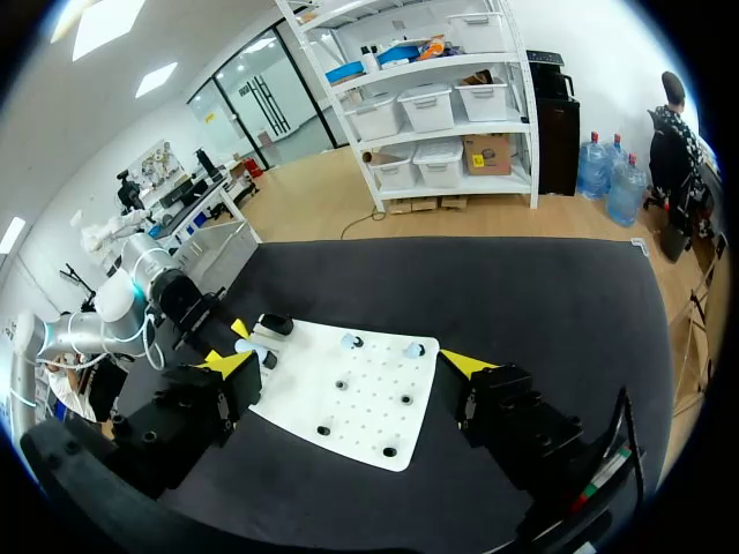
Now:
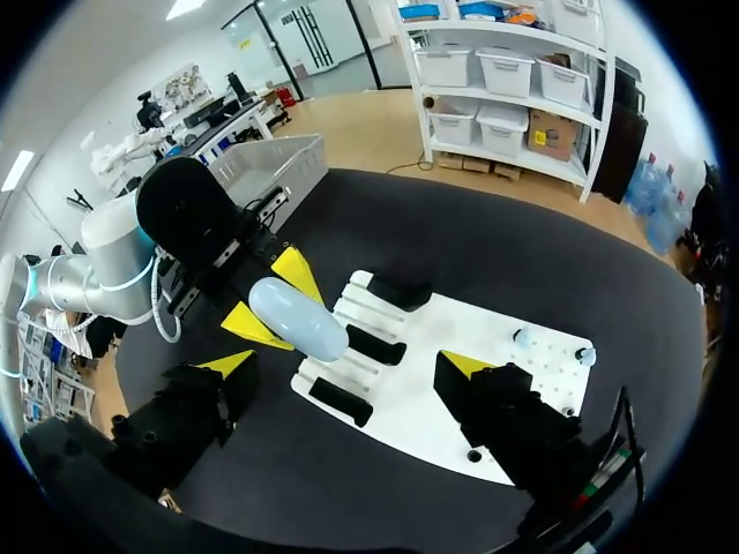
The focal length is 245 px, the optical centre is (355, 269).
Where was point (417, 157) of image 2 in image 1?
[371, 209]
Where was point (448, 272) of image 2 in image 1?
[318, 307]
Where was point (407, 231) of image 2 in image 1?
[297, 283]
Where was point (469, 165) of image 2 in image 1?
[418, 206]
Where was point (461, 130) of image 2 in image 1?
[403, 176]
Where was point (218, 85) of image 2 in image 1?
[189, 161]
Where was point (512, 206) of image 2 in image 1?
[376, 245]
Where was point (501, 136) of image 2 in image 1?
[439, 171]
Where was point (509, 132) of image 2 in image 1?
[445, 165]
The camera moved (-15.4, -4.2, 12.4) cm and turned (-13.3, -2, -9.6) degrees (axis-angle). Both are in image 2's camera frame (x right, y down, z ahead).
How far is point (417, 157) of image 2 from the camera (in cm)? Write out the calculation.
In image 1: (371, 209)
Lens distortion: too large to triangulate
Depth ≈ 165.0 cm
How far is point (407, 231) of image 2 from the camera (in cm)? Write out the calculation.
In image 1: (297, 283)
Lens distortion: small
Corrected for the turn = (297, 283) rotated by (13.3, 2, 9.6) degrees = (308, 217)
Shift in x = 308 − 407 = -99 px
Pixels from centre = 308 − 355 = -47 px
Depth = (focal length × move right − pixels from centre × move ahead) / shift = (245 × (-15.4) − (-47) × 12.4) / (-99) = (-3773 − (-582.8)) / (-99) = -3190.2 / (-99) = 32.2 cm
